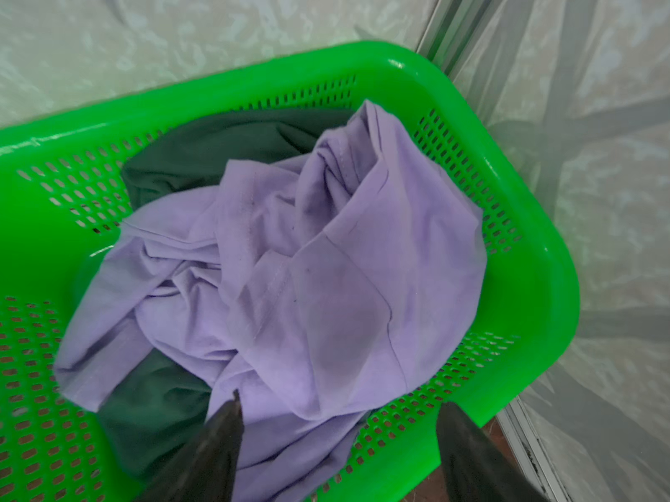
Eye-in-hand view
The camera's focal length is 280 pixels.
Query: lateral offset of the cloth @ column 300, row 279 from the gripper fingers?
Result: 1.6 centimeters left.
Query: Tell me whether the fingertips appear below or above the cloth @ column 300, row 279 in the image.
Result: Below.
